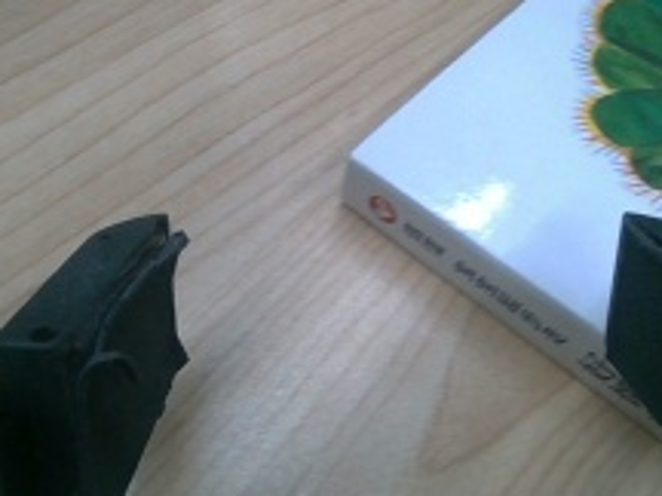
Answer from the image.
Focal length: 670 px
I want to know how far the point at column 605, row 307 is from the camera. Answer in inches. Close to 4.3 in.
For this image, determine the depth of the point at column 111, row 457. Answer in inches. It's about 2.7 in away.
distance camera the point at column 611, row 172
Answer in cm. 12.6 cm from the camera.
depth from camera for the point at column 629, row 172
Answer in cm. 12.7 cm, roughly.
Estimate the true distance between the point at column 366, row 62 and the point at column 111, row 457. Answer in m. About 0.115 m.
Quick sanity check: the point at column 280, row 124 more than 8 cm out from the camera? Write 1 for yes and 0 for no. 1
